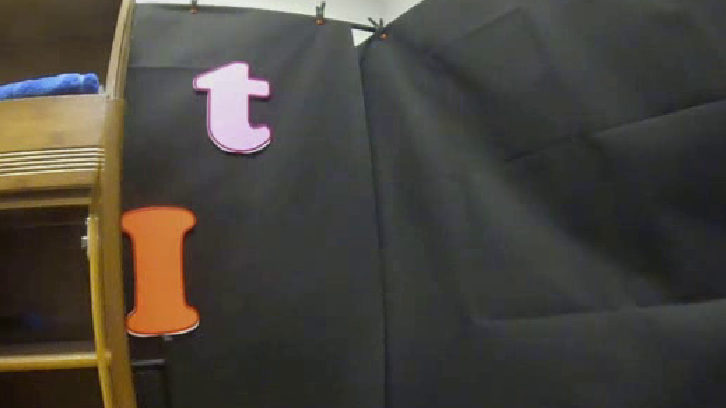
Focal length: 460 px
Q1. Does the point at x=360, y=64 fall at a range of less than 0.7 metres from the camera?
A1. no

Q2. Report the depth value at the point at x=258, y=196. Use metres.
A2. 1.161 metres

